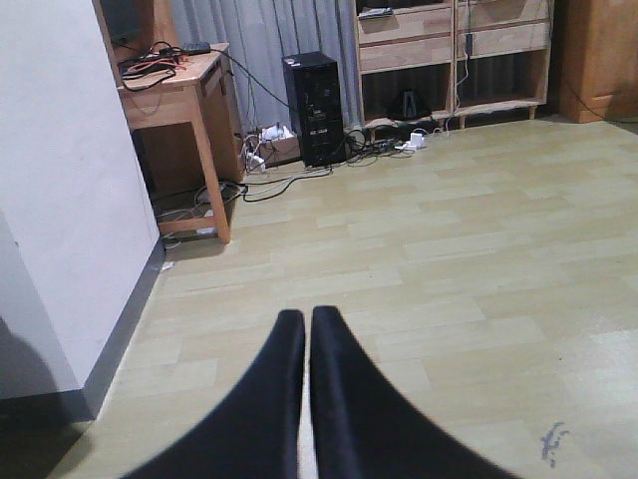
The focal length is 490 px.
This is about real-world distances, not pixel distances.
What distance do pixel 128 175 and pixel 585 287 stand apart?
5.332 feet

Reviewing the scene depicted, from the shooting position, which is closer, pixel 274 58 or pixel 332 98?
pixel 332 98

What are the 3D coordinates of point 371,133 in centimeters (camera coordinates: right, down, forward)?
(41.7, -57.7, 328.7)

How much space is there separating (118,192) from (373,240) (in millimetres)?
1006

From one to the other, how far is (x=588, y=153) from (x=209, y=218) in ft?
6.505

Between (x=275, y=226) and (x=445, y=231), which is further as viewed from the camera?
(x=275, y=226)

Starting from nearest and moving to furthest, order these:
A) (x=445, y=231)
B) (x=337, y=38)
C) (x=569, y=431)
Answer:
(x=569, y=431) < (x=445, y=231) < (x=337, y=38)

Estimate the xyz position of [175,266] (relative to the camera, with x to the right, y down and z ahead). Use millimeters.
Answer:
(-555, 197, 2063)

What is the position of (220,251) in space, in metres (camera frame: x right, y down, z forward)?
(-0.382, 0.140, 2.139)

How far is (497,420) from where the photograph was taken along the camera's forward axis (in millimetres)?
1195

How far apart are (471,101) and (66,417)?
2.970 m

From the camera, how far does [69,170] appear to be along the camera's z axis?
4.541 feet

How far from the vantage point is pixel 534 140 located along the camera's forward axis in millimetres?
2891

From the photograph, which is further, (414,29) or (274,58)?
(274,58)

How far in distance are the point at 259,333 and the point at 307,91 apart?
1.599 metres

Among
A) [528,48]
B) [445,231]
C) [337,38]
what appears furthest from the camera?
[337,38]

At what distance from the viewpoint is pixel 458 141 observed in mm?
3048

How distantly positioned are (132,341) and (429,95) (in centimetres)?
254.7

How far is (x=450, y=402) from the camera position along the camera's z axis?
1.263 metres

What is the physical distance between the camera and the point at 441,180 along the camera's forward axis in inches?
100.10

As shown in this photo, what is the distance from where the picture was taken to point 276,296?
177.7 cm

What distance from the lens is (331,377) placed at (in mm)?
85

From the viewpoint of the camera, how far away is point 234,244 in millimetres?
2183
